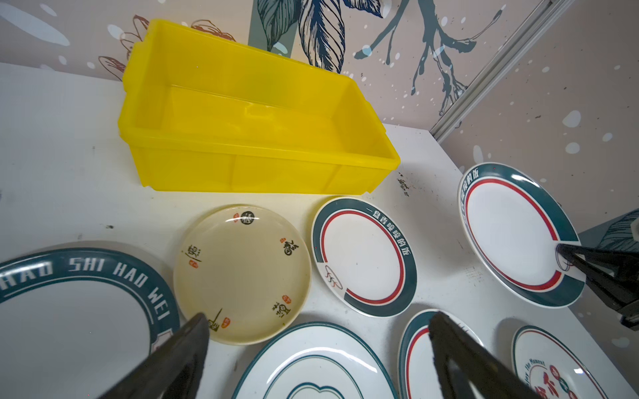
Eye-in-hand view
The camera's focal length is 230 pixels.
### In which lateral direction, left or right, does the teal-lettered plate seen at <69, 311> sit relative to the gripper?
left

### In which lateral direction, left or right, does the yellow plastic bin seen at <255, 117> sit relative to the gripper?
left

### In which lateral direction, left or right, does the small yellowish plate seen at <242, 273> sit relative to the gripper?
left

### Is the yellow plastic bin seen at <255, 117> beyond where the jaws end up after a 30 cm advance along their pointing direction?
yes

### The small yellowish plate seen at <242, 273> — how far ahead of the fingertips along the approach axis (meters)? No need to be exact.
0.14 m

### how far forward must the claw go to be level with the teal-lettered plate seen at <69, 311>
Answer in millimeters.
71 mm

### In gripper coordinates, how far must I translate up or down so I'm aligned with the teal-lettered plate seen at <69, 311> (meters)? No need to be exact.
down 0.08 m

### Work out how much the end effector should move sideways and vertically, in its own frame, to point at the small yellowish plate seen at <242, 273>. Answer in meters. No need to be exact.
left 0.09 m and down 0.11 m

